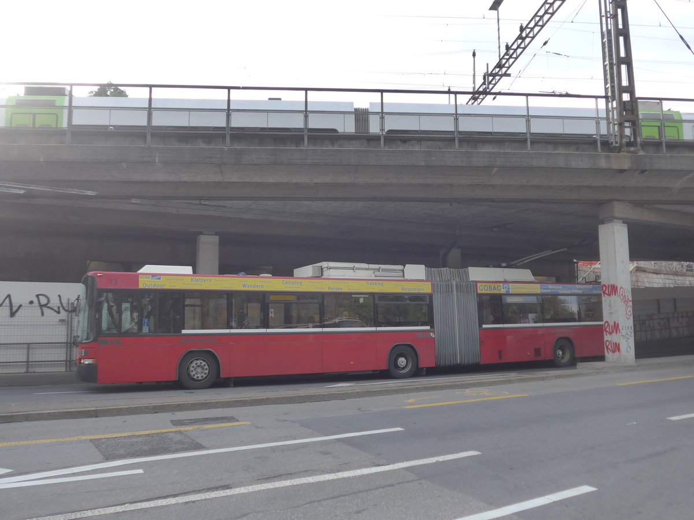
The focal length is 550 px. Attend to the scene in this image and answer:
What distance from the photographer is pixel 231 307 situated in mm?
14344

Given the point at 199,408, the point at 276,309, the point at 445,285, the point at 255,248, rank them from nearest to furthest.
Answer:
1. the point at 199,408
2. the point at 276,309
3. the point at 445,285
4. the point at 255,248

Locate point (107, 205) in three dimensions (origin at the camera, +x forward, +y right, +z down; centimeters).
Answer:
(2145, -937, -214)

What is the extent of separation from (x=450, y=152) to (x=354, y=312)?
18.7ft

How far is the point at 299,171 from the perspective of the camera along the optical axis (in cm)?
1686

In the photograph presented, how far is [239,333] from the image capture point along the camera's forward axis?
14.3 m

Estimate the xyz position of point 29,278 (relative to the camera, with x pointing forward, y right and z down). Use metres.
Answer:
(25.78, -14.93, 0.88)

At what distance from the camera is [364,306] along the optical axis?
15969 millimetres

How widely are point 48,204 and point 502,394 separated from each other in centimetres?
1770

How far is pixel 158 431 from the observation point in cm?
821

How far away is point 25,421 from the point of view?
905cm

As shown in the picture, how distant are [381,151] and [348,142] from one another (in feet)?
5.33

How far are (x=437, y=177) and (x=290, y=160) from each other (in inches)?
187

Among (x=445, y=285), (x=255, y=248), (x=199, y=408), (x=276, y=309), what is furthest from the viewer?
(x=255, y=248)

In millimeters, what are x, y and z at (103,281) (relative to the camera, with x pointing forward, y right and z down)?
(13242, -5893, 524)

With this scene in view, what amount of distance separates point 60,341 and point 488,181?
49.3 feet

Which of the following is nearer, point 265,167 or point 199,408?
point 199,408

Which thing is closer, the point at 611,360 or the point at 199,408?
the point at 199,408

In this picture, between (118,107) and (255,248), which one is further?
(255,248)

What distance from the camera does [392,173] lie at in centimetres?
1716

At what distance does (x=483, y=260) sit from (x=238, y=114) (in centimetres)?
2343

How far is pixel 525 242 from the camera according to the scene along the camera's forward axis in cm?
3062

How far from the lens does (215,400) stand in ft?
34.2
